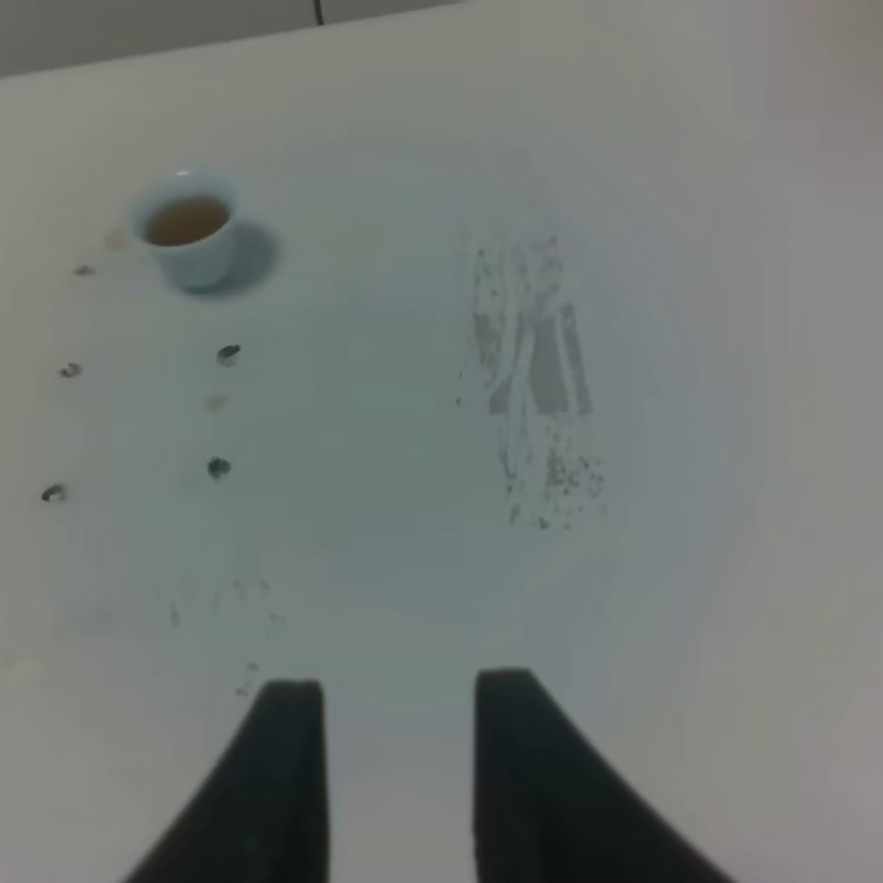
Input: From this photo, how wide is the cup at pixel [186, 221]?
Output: roughly 48 mm
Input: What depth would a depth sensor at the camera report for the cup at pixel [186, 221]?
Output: roughly 537 mm
